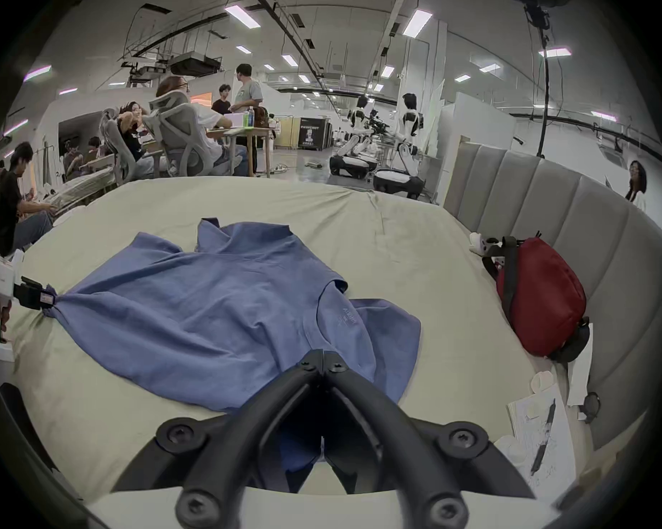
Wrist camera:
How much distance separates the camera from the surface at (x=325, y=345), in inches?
roughly 8.8 inches
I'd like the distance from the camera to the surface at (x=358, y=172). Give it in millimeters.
roughly 3416 millimeters
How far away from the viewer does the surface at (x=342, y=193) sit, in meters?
roughly 0.799 meters
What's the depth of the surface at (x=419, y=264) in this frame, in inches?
roughly 16.8 inches
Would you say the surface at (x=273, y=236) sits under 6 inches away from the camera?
nope
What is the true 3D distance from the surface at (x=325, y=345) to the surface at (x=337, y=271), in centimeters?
roughly 16.6 centimeters
